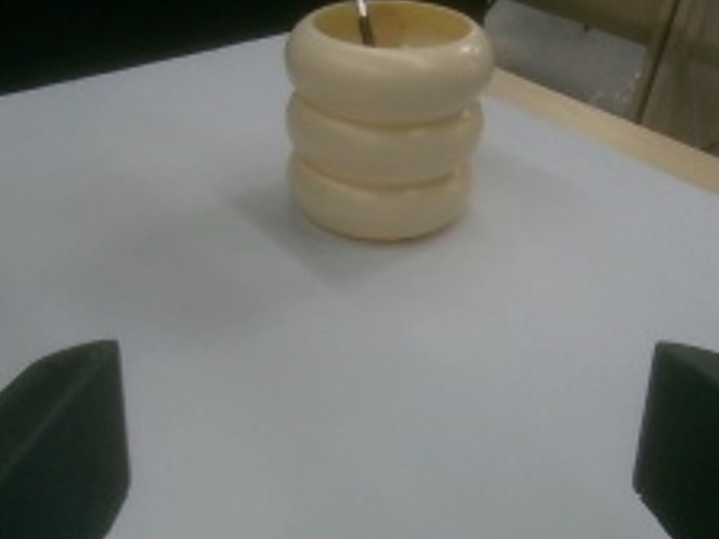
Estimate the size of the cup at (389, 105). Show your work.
Physical span ≈ 12.9 cm
Endpoints: (389, 1), (389, 239)
Span in the image = 239 − 1 = 238 px
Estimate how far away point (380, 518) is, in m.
0.238
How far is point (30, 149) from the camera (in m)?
0.437
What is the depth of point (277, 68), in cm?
55.0
